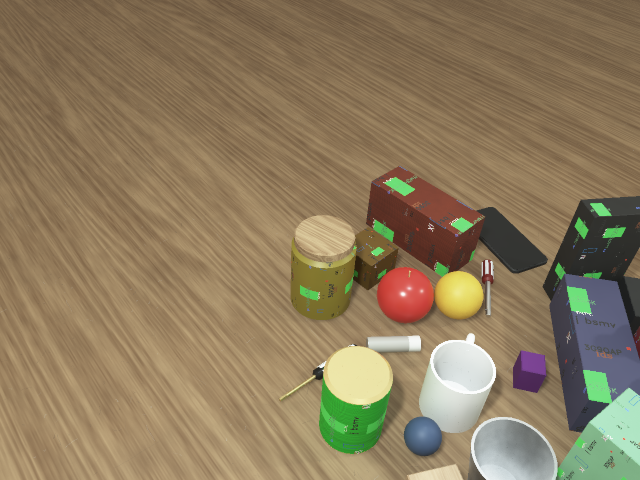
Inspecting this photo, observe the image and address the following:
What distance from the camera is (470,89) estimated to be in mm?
1335

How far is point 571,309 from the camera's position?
749 millimetres

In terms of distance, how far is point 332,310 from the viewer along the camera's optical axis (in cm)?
78.7

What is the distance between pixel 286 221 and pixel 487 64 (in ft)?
2.58

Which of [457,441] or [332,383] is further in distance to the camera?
[457,441]

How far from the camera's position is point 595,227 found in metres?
0.75

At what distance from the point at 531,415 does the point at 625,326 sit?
6.58 inches

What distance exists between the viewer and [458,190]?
1.04 m

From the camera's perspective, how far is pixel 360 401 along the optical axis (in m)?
0.59

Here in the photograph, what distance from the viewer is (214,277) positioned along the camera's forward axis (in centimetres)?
85.5

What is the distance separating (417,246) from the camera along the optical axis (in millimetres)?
889

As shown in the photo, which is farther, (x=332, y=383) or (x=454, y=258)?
(x=454, y=258)

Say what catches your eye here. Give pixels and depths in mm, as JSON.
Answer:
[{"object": "mug", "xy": [462, 375], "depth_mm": 719}]

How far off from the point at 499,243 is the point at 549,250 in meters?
0.08

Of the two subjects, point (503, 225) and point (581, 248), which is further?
point (503, 225)

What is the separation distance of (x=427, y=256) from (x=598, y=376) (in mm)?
295

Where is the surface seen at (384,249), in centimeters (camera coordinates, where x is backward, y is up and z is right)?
(-84.1, -1.4, 9.4)

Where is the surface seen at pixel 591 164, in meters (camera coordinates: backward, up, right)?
(-1.126, 0.147, 0.528)
